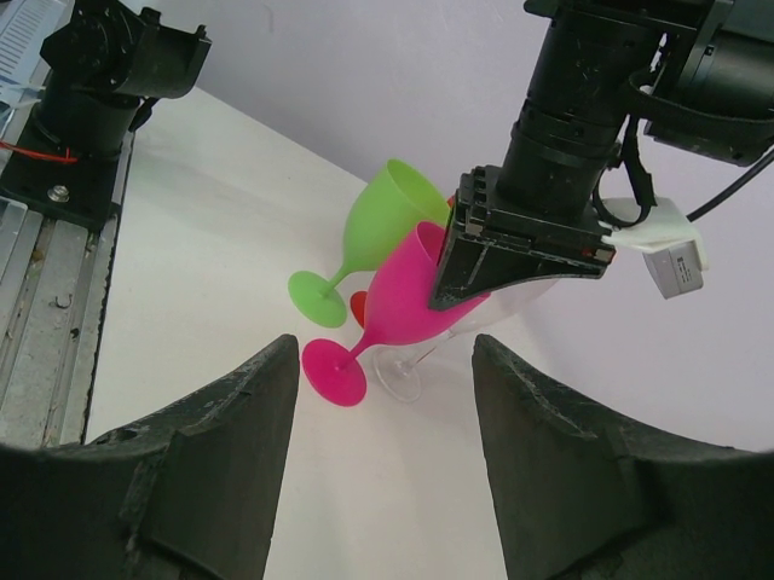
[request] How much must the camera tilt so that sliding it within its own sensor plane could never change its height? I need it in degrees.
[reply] 62°
